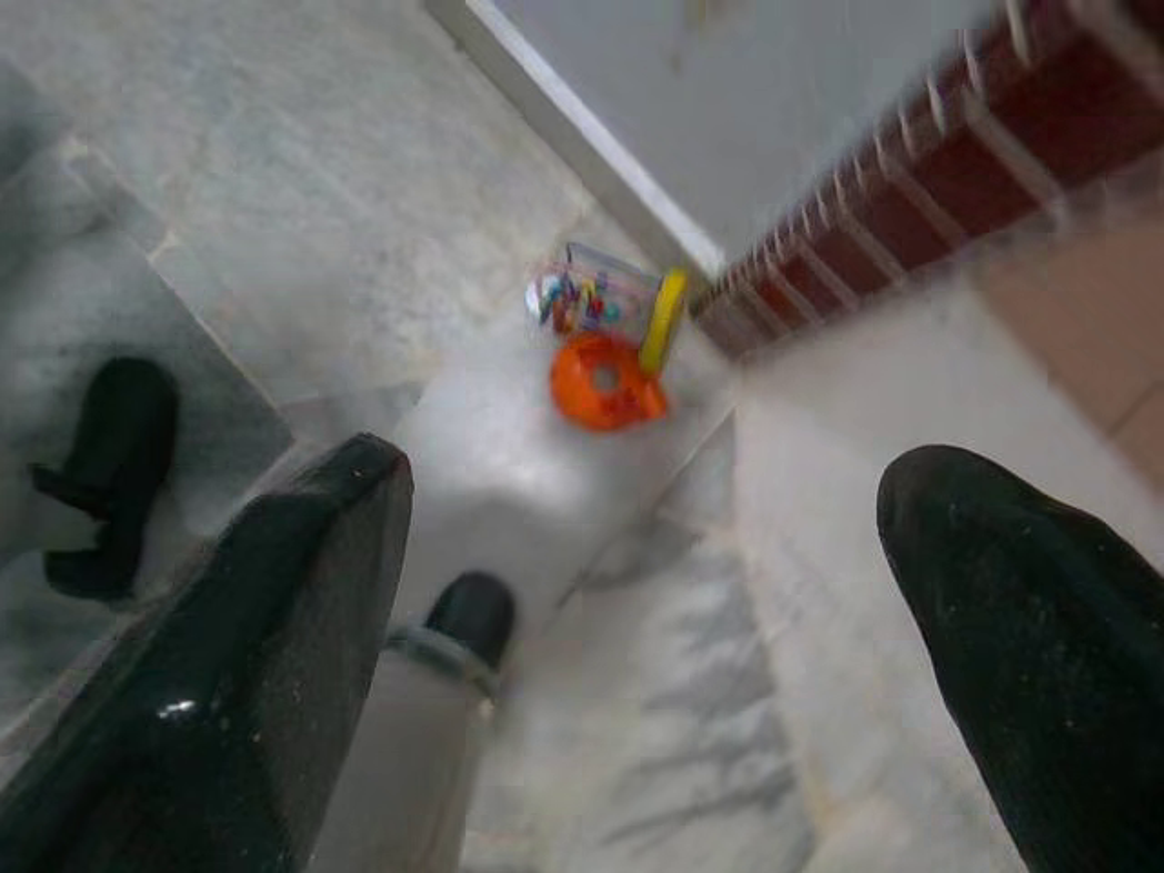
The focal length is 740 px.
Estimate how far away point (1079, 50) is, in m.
0.189
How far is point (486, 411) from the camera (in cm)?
63.5
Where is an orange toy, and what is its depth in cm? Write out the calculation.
Position in the image: (601, 386)
Opposite edges: (592, 334), (618, 429)
Span in pixels = √((618 − 592)² + (429 − 334)²) = 98 px
Physical span ≈ 8.2 cm
Depth = focal length × physical span ÷ span in pixels = 740 × 8.2 ÷ 98 = 61.9 cm
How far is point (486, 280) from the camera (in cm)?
63.6
